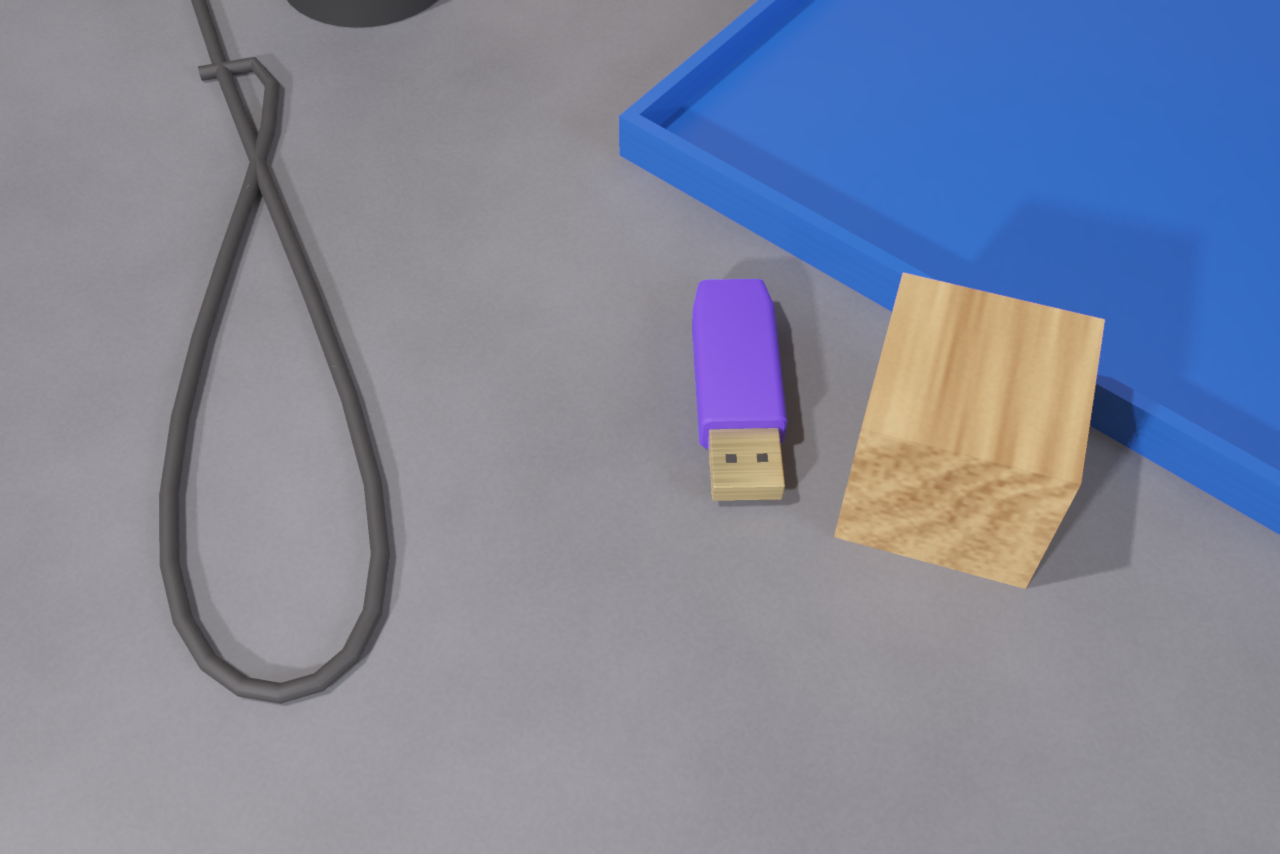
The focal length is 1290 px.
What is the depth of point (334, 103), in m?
0.279
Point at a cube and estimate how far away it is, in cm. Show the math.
Position in the image: (972, 430)
Opposite edges: (942, 566), (1011, 298)
Size in the image = √((1011 − 942)² + (566 − 298)²) = 277 px
Real size ≈ 4.5 cm
Depth = focal length × real size / size in the image = 1290 × 4.5 / 277 = 21.0 cm
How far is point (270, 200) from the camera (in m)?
0.258
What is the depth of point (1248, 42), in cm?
28.7
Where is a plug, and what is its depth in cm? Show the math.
Position in the image: (739, 388)
Opposite edges: (696, 392), (782, 386)
Size in the image = √((782 − 696)² + (392 − 386)²) = 86 px
Real size ≈ 1.5 cm
Depth = focal length × real size / size in the image = 1290 × 1.5 / 86 = 22.5 cm
